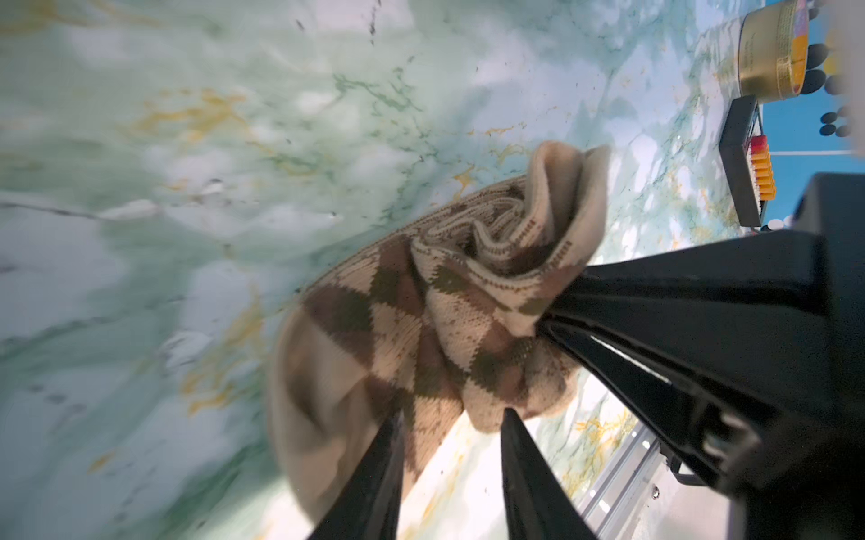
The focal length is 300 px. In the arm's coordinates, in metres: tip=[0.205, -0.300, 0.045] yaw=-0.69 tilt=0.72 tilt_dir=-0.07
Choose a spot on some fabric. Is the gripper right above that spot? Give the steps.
Fabric: at (410, 330)
Where the gripper would land: (412, 393)
Gap right in the image ~ 0.000 m
Gap up in the image ~ 0.022 m
Image right, in the arm's axes = (cos(yaw), sin(yaw)) = (cos(-0.69), sin(-0.69)) = (0.771, -0.637)
Image up, in the arm's axes = (-sin(yaw), cos(yaw)) = (0.637, 0.771)
Move = gap right * image right + gap up * image up = 0.000 * (0.771, -0.637) + 0.022 * (0.637, 0.771) = (0.014, 0.017) m
Target = tip + move = (0.205, -0.300) + (0.014, 0.017) = (0.219, -0.283) m
Distance to move = sqrt(0.014**2 + 0.017**2) = 0.022 m
Lined up (within 0.02 m)? 0.022 >= 0.02, so no
